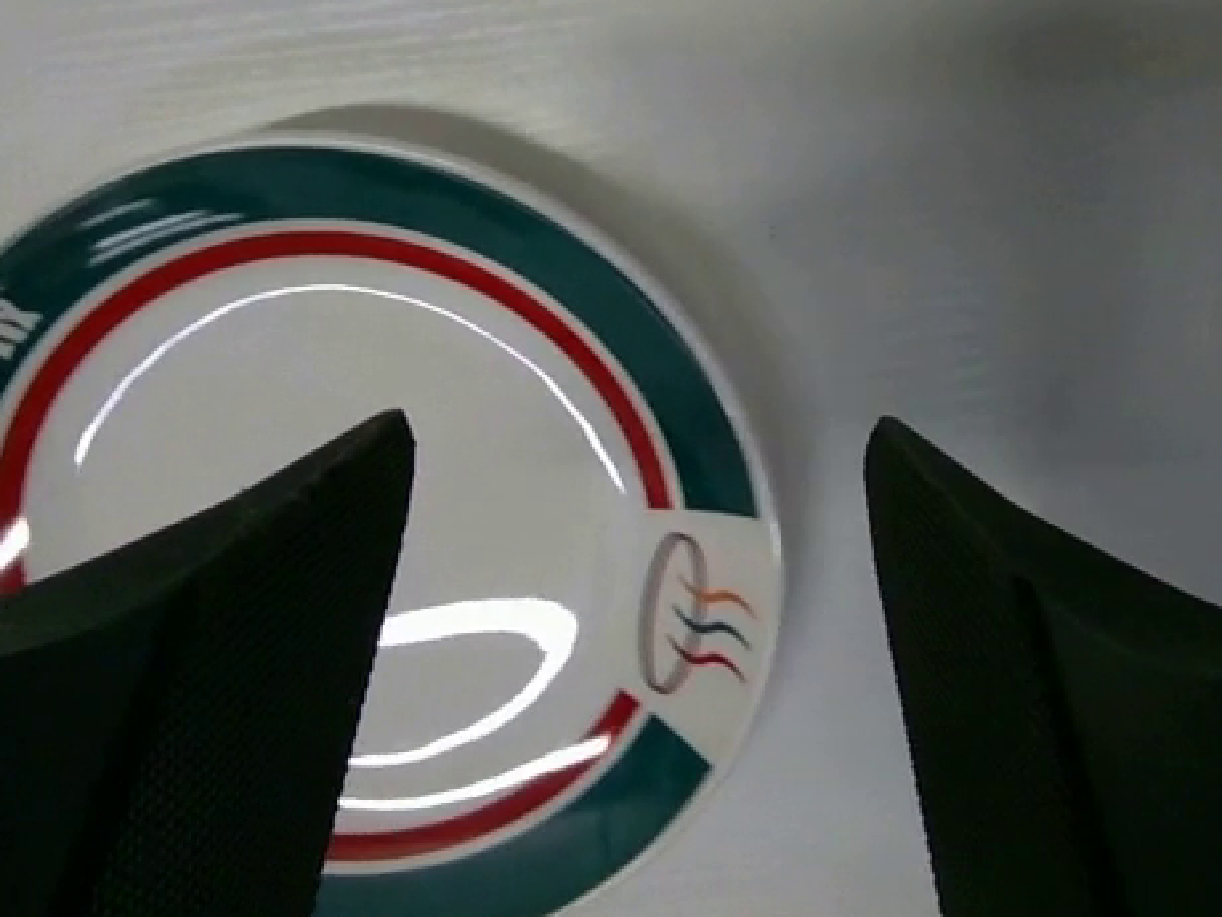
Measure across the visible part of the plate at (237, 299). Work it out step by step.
True size ~ 19.9 cm
Edge pixels: (3, 251), (710, 777)
Size in pixels = sqrt((710 - 3)**2 + (777 - 251)**2) = 881 px
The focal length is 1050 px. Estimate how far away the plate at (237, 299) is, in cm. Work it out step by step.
Depth = focal length * true size / size in pixels = 1050 * 19.9 / 881 = 23.7 cm
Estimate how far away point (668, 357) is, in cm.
23.0
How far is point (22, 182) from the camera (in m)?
0.237
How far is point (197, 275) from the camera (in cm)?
23.2
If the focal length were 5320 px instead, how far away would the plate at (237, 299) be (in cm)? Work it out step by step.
Depth = focal length * true size / size in pixels = 5320 * 19.9 / 881 = 120.2 cm
